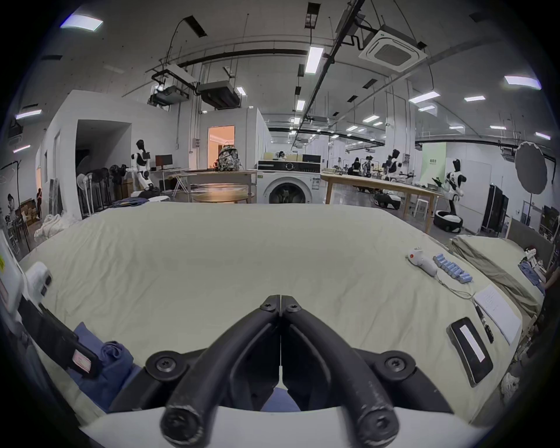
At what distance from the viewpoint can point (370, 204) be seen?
14.233ft

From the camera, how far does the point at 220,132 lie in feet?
19.68

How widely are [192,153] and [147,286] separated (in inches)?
257.18

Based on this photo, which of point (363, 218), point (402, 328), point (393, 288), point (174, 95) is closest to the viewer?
point (402, 328)

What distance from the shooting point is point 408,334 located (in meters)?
0.19

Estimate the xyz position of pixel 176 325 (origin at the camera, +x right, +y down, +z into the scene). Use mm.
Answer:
(-182, 178, 219)

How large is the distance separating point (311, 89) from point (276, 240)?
9.43 m

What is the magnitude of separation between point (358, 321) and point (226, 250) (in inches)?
15.35

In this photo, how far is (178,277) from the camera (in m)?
0.33

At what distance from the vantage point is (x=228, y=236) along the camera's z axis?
564 mm

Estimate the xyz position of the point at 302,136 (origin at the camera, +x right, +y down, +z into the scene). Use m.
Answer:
(1.150, -4.427, 7.561)

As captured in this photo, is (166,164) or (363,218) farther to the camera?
(166,164)

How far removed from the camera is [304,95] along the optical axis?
23.605 ft

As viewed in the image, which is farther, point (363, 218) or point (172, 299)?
point (363, 218)

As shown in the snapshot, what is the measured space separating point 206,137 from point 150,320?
280.65 inches

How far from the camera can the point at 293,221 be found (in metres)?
0.73

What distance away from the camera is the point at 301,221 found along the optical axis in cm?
73.3

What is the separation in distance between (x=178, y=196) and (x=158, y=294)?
4891mm

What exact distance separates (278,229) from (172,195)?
15.425 ft

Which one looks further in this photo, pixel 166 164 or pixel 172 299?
pixel 166 164

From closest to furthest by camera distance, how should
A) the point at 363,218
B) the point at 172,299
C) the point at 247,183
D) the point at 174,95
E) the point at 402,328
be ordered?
the point at 402,328
the point at 172,299
the point at 363,218
the point at 247,183
the point at 174,95

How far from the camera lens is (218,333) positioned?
222 mm

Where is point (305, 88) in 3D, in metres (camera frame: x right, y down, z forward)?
(1.287, -6.922, 6.573)
